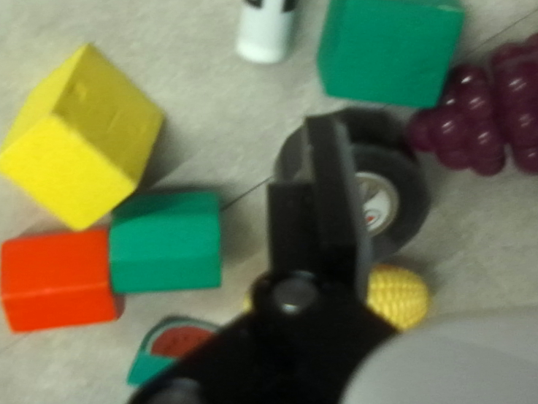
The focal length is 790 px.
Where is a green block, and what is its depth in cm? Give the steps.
Position in the image: (393, 26)
Opposite edges: (324, 29), (455, 49)
Size in pixels = √((455 - 324)² + (49 - 29)²) = 133 px
Actual size ≈ 4.4 cm
Distance = focal length · actual size / size in pixels = 790 · 4.4 / 133 = 26.1 cm
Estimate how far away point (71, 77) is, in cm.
26.4
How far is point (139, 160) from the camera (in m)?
0.27
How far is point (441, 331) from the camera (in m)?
0.08
